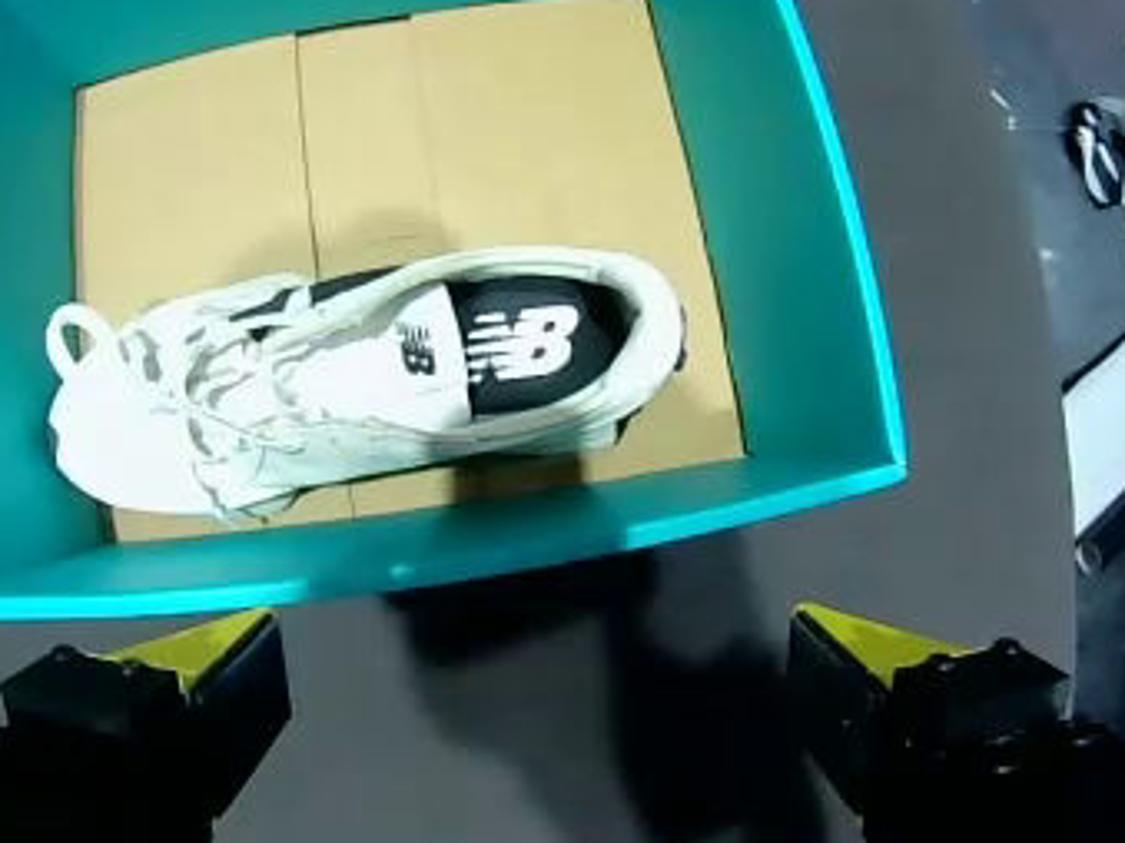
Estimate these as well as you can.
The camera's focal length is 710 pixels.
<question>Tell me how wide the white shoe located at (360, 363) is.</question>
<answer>7.7 cm.</answer>
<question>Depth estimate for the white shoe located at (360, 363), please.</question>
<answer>26.2 cm.</answer>
